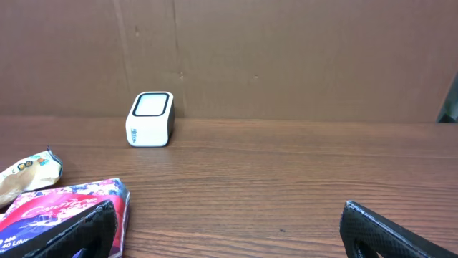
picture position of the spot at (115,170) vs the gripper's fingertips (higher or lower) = higher
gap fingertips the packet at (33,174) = 412 millimetres
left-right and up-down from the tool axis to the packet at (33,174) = left: 309 millimetres / down: 148 millimetres
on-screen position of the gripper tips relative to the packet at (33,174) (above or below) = below
